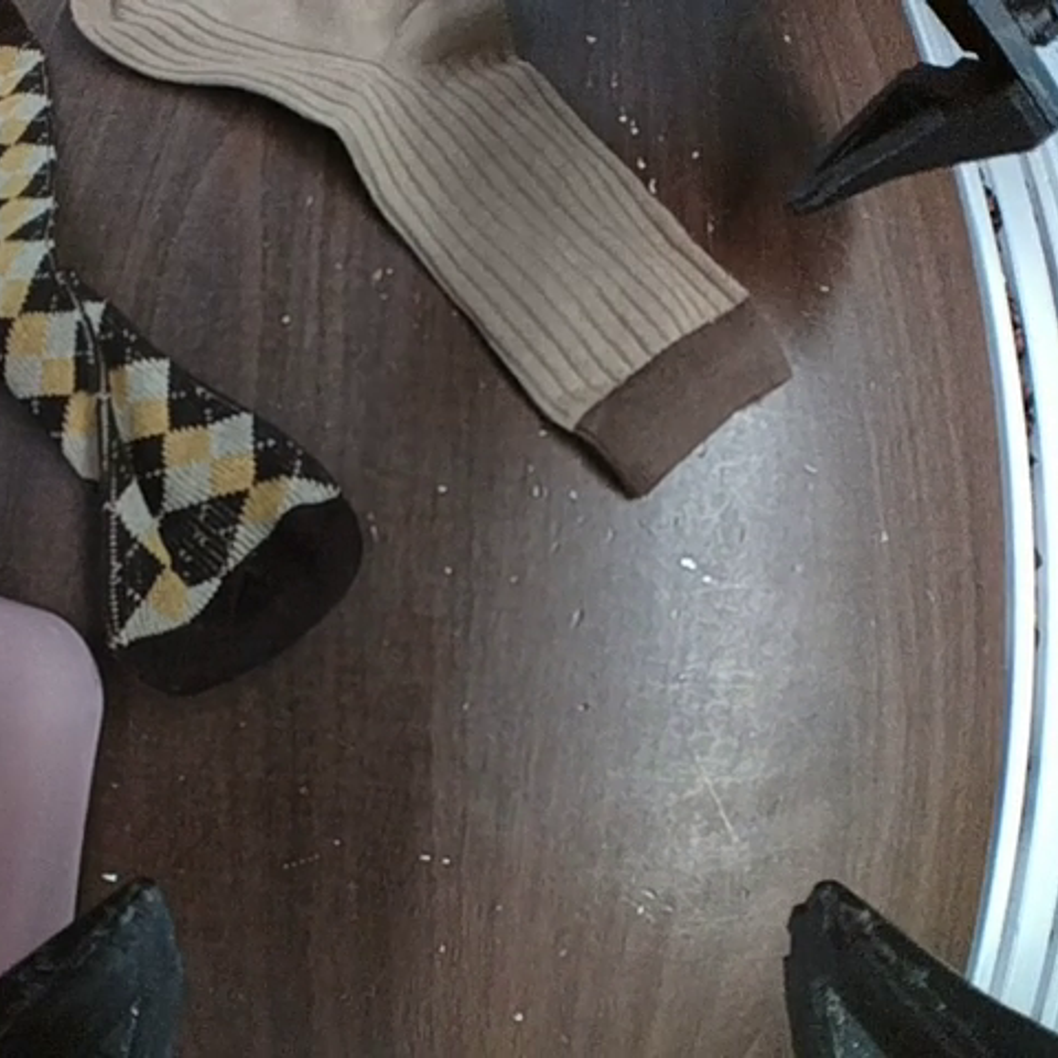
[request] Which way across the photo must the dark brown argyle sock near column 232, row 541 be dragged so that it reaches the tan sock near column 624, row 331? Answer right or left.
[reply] right
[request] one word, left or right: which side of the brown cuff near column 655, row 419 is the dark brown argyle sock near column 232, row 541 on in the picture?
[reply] left
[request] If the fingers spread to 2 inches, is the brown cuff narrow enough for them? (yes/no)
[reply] Yes
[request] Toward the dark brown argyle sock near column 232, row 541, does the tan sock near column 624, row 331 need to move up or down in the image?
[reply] down
